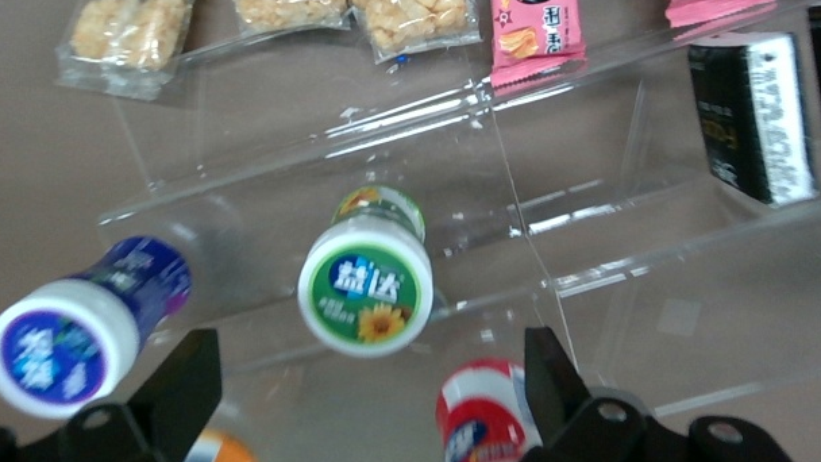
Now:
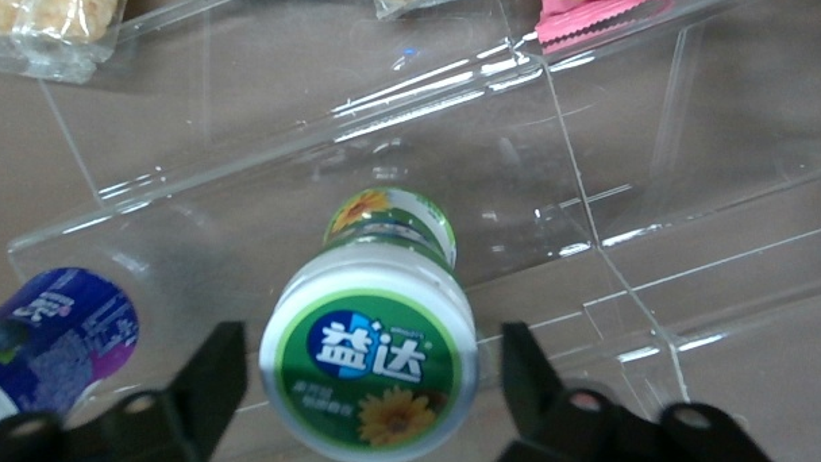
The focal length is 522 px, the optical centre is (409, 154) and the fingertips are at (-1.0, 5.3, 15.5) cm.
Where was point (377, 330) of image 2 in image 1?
[372, 266]
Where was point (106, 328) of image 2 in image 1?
[173, 279]
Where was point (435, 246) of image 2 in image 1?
[409, 224]
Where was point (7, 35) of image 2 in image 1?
[97, 63]
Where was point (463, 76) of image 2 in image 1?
[436, 107]
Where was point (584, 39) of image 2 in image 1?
[523, 86]
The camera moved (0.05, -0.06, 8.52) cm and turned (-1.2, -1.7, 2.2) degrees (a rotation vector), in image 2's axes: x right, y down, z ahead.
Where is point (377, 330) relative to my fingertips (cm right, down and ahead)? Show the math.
Same point in image 1: (372, 266)
Lens distortion: small
Without the rotation = (372, 266) rotated by (1.2, 1.7, -2.2) degrees = (392, 255)
Disparity in y = 255 - 330 = -75 px
Pixels from centre = 255 - 154 = 101 px
Depth = (focal length * move down - pixels from centre * move ahead) / disparity = (522 * (-0.06) - 101 * 8.52) / (-75) = (-31.32 - 860.52) / (-75) = -891.84 / (-75) = 11.9 cm
Right of the camera = (x - centre x) * depth / focal length = (377 - 409) * 11.9 / 522 = -0.7 cm
Down from the camera = (y - centre y) * depth / focal length = (330 - 154) * 11.9 / 522 = 4.0 cm
From the fingertips = (right, down, depth) - fingertips = (-0.7, 4.0, 11.9) - (-1.0, 5.3, 15.5) = (0.3, -1.3, -3.6) cm
Would the fingertips close on that exact spot? maybe
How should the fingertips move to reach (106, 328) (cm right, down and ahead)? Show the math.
Same point in image 1: (173, 279)
Lens distortion: small
Without the rotation = (173, 279) rotated by (1.2, 1.7, -2.2) degrees = (197, 274)
Disparity in x = 197 - 106 = 91 px
Pixels from centre = 197 - 409 = -212 px
Depth = (focal length * move right - pixels from centre * move ahead) / disparity = (522 * 0.05 - (-212) * 8.52) / 91 = (26.1 - (-1806.24)) / 91 = 1832.34 / 91 = 20.1 cm
Right of the camera ~ -11.8 cm
Down from the camera ~ 6.8 cm
From the fingertips = (right, down, depth) - fingertips = (-11.8, 6.8, 20.1) - (-1.0, 5.3, 15.5) = (-10.8, 1.5, 4.6) cm
Would the fingertips close on that exact spot? no
